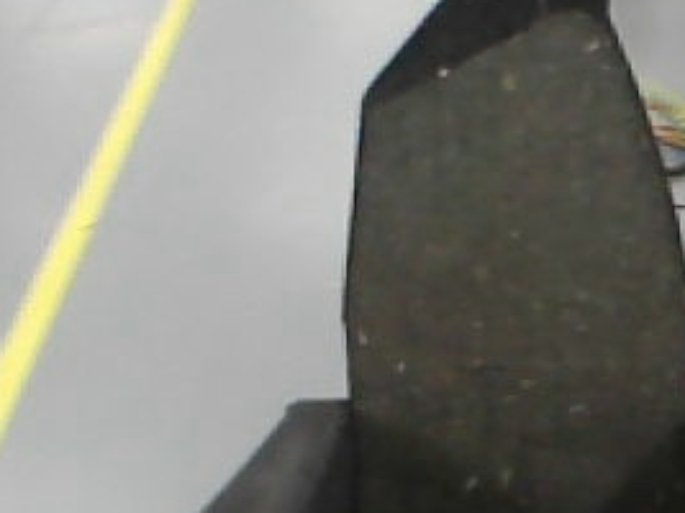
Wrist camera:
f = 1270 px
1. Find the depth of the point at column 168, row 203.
~2.39m.
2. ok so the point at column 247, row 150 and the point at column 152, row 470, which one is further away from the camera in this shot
The point at column 247, row 150.
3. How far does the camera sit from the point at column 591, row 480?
~0.11m.
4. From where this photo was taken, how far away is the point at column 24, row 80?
~2.95m.
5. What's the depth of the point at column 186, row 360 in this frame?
~1.99m.
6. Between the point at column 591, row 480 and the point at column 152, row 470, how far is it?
~1.72m.
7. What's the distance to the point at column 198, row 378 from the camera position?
~1.94m.
